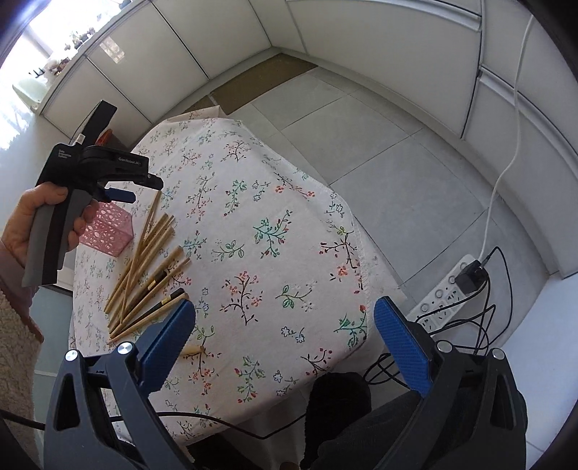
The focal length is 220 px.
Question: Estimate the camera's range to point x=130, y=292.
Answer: 11.6 in

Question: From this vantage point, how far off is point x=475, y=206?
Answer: 15.2 in

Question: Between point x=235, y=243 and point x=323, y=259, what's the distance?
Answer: 4.0 in

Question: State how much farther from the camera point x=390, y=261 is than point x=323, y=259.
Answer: 8.8 in

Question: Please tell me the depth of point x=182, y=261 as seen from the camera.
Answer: 10.5 in

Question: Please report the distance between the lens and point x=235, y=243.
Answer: 9.9 in

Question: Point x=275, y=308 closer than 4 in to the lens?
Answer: No

